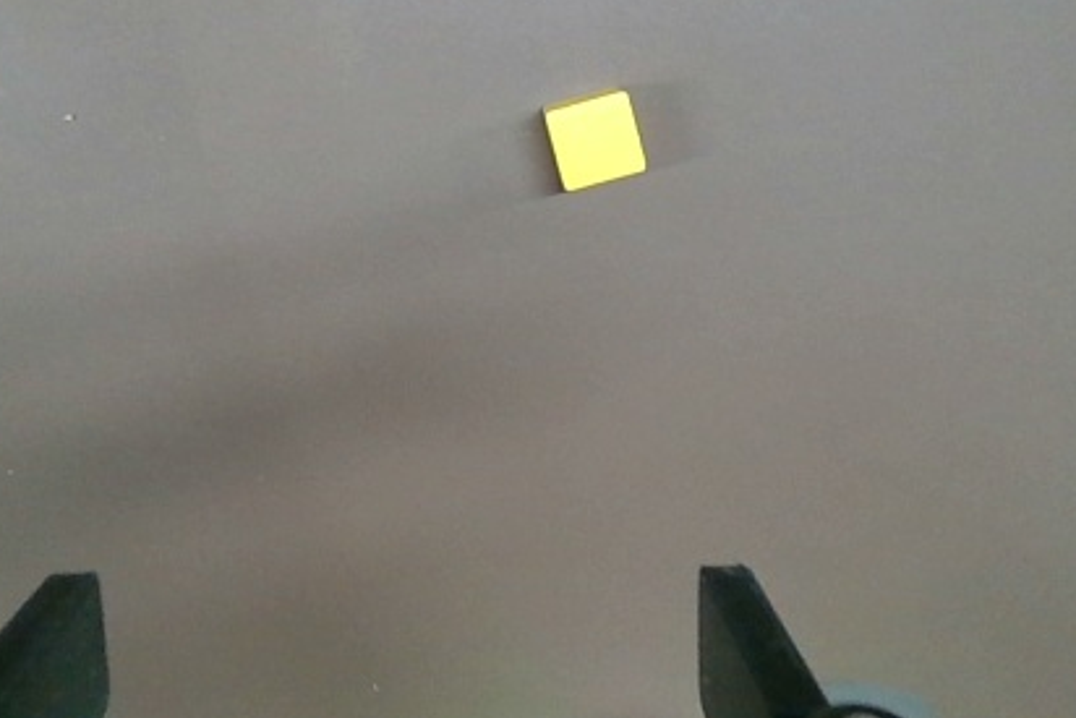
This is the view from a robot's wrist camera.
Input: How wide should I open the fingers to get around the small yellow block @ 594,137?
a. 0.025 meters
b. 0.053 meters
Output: b
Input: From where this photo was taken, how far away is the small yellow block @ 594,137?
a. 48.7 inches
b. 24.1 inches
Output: b
